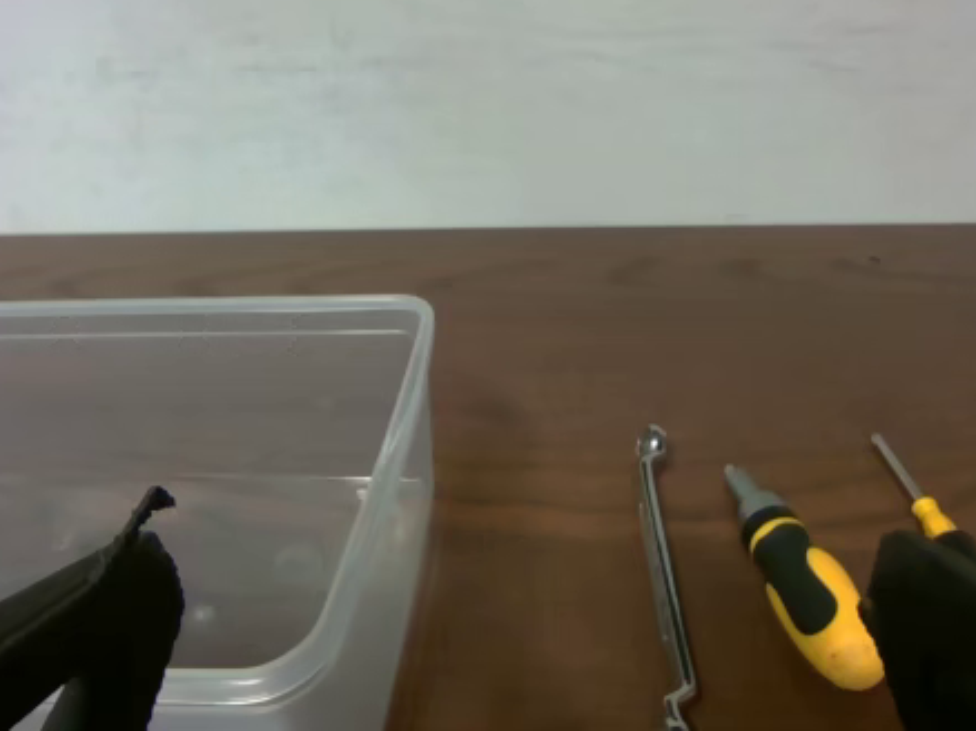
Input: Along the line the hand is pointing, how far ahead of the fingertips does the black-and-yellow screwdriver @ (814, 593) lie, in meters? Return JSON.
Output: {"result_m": 0.121}
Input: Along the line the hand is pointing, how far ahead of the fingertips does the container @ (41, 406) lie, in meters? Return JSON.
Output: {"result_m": 0.227}
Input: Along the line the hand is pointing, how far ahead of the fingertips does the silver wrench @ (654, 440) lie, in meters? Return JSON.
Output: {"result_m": 0.242}
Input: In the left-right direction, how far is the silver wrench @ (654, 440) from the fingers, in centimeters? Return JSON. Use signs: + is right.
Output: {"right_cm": 6.8}
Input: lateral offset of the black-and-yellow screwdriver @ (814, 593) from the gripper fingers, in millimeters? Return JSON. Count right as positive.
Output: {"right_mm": 104}
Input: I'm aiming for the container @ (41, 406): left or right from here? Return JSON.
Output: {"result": "left"}
